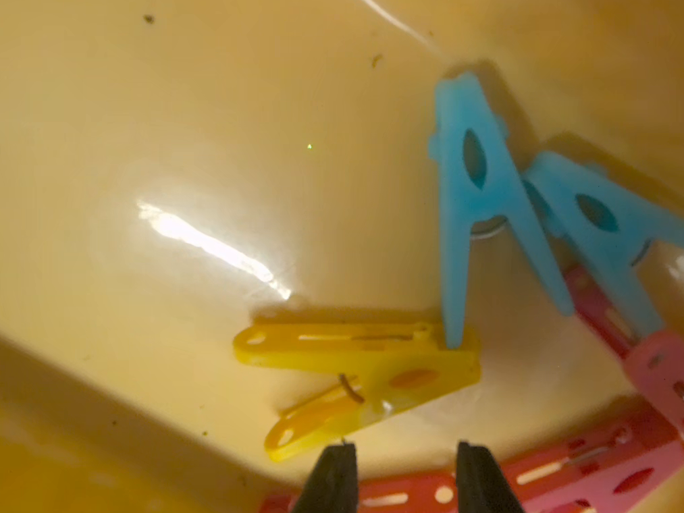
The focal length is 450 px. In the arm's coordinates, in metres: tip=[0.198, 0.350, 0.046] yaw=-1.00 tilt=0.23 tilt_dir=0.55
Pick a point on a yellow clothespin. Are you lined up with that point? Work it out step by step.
Yellow clothespin: pixel (365, 373)
Spot straight below the gripper: (407, 426)
Error right in the picture ≈ -0.010 m
Error up in the picture ≈ 0.014 m
Picture right, in the arm's axes = (cos(yaw), sin(yaw)) = (cos(-1.00), sin(-1.00)) = (0.540, -0.841)
Picture up, in the arm's axes = (-sin(yaw), cos(yaw)) = (0.841, 0.540)
Move = error right × picture right + error up × picture up = -0.010 × (0.540, -0.841) + 0.014 × (0.841, 0.540) = (0.006, 0.016) m
New position = tip + move = (0.198, 0.350) + (0.006, 0.016) = (0.204, 0.366) m
Distance to move = √(0.006² + 0.016²) = 0.017 m
Lined up (within 0.02 m)? 0.017 < 0.02, so yes
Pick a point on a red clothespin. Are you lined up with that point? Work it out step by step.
Red clothespin: pixel (408, 505)
Spot straight below the gripper: (407, 426)
Error right in the picture ≈ 0.000 m
Error up in the picture ≈ -0.027 m
Picture right, in the arm's axes = (cos(yaw), sin(yaw)) = (cos(-1.00), sin(-1.00)) = (0.540, -0.841)
Picture up, in the arm's axes = (-sin(yaw), cos(yaw)) = (0.841, 0.540)
Move = error right × picture right + error up × picture up = 0.000 × (0.540, -0.841) + (-0.027) × (0.841, 0.540) = (-0.023, -0.015) m
New position = tip + move = (0.198, 0.350) + (-0.023, -0.015) = (0.175, 0.335) m
Distance to move = √((-0.023)² + (-0.015)²) = 0.027 m
Lined up (within 0.02 m)? 0.027 ≥ 0.02, so no
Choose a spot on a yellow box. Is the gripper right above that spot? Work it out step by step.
Yellow box: pixel (42, 101)
Spot straight below the gripper: (407, 426)
Error right in the picture ≈ -0.081 m
Error up in the picture ≈ 0.071 m
Picture right, in the arm's axes = (cos(yaw), sin(yaw)) = (cos(-1.00), sin(-1.00)) = (0.540, -0.841)
Picture up, in the arm's axes = (-sin(yaw), cos(yaw)) = (0.841, 0.540)
Move = error right × picture right + error up × picture up = -0.081 × (0.540, -0.841) + 0.071 × (0.841, 0.540) = (0.016, 0.106) m
New position = tip + move = (0.198, 0.350) + (0.016, 0.106) = (0.214, 0.456) m
Distance to move = √(0.016² + 0.106²) = 0.107 m
Lined up (within 0.02 m)? 0.107 ≥ 0.02, so no
